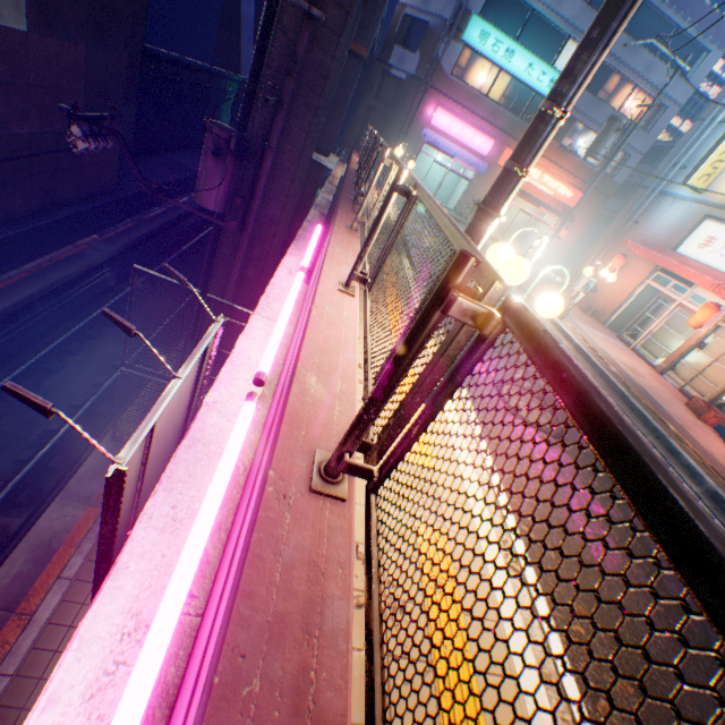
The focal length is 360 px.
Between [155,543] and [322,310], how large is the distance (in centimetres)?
214

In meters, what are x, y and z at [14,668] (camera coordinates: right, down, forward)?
(-5.31, 4.67, 5.53)

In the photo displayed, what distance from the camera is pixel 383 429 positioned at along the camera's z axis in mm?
1898

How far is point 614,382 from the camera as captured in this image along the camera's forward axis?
1004 cm

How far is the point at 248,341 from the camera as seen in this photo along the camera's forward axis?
3805 millimetres

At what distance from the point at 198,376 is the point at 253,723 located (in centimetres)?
421

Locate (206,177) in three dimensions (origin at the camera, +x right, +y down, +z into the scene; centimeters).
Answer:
(-329, -391, 766)

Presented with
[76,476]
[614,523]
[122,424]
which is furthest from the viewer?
[122,424]

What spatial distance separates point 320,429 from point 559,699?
5.33 feet

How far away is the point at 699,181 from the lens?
14.3 meters

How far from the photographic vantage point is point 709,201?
558 inches

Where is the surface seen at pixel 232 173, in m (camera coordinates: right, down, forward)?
(-2.77, -4.02, 7.73)

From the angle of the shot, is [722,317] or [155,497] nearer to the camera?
[155,497]

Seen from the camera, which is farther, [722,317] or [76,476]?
[722,317]

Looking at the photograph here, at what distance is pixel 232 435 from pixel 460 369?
4.67 feet

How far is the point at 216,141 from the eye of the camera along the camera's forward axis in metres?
7.28

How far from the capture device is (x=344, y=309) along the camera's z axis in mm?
3588

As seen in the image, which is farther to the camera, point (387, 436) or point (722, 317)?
point (722, 317)

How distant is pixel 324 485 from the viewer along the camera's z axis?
183cm

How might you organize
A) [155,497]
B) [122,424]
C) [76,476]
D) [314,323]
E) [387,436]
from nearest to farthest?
[387,436]
[155,497]
[314,323]
[76,476]
[122,424]

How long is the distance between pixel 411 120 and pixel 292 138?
18.5 m

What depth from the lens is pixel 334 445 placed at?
2.11 meters

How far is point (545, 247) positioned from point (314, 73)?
1508 cm
